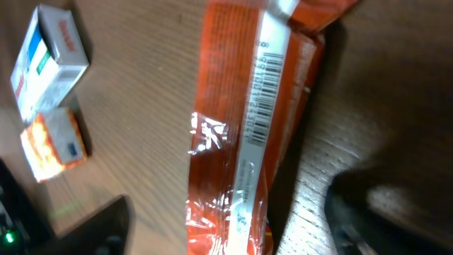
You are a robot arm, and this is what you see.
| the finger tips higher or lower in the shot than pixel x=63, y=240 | higher |
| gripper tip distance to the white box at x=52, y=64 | 17cm |
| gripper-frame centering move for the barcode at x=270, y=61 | right by 2cm / up by 6cm |
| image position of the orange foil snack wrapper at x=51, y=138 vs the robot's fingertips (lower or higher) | higher |
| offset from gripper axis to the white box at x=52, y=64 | left by 13cm / up by 4cm |
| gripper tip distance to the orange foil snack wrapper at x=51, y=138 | 18cm |
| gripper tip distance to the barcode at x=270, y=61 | 6cm |
